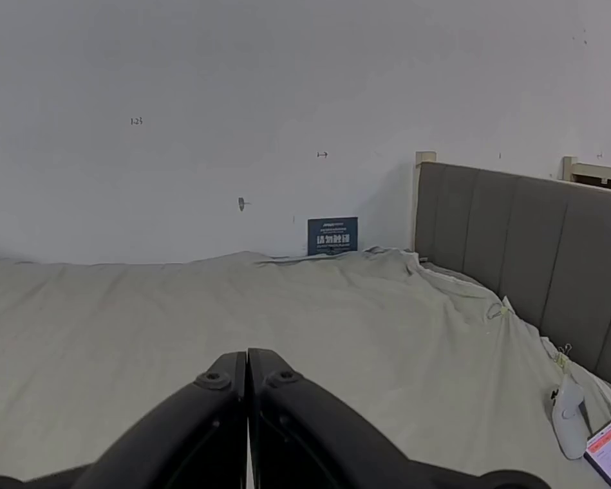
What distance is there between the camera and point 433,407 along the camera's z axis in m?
0.495

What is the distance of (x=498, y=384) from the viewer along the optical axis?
0.521 metres

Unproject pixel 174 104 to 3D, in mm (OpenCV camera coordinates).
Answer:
(-414, -445, 1057)

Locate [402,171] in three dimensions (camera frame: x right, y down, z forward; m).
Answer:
(0.350, -0.252, 1.264)

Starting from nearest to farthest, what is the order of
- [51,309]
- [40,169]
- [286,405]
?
[286,405]
[51,309]
[40,169]

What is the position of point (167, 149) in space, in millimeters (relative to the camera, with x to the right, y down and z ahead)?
(-443, -303, 1093)

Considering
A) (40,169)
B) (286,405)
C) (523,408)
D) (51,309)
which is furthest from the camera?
(40,169)

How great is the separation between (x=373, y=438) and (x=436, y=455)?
447mm

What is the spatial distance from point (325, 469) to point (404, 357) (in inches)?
23.53

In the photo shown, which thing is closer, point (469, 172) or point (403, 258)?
point (469, 172)

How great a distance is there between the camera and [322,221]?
125.6cm

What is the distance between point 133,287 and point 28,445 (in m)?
0.577

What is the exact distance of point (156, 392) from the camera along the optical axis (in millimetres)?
516

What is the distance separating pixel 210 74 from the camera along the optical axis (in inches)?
41.44

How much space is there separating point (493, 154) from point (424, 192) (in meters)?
0.460

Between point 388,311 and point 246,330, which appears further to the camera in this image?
point 388,311

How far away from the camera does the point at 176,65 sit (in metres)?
1.022

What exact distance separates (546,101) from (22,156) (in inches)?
83.06

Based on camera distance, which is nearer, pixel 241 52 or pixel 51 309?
pixel 51 309

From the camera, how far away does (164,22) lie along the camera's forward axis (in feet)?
3.185

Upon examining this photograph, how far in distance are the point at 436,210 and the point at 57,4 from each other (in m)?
1.435

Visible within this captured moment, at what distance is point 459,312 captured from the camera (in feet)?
2.425

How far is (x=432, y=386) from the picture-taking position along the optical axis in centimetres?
54.0
